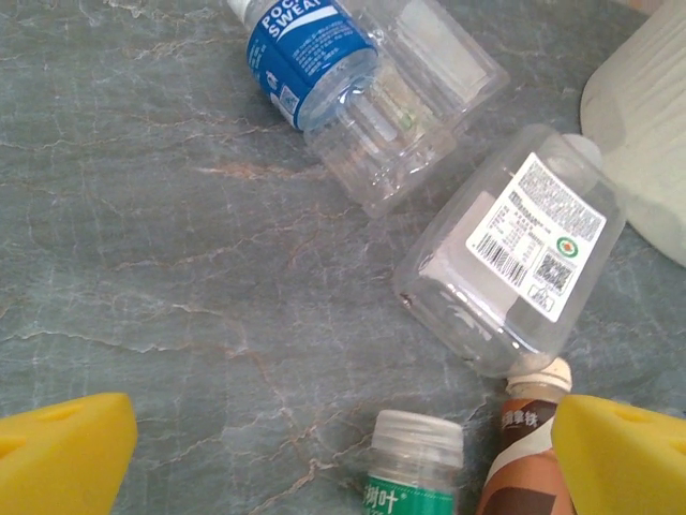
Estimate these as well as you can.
Kindly provide the distance between the surface at column 192, row 220 and the surface at column 306, row 224.
A: 6.2 cm B: 1.5 cm C: 3.1 cm D: 0.8 cm
A: 6.2 cm
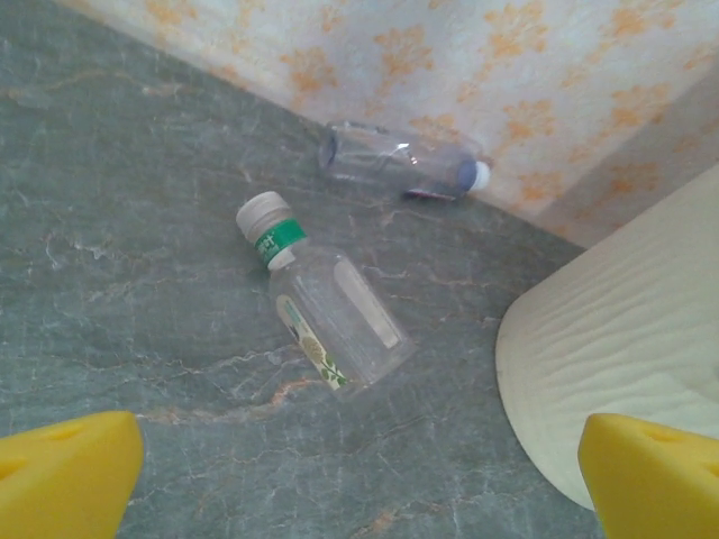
Kindly provide the distance between the surface at column 699, row 35 and the surface at column 507, row 434.
A: 63.1 cm B: 36.0 cm
B: 36.0 cm
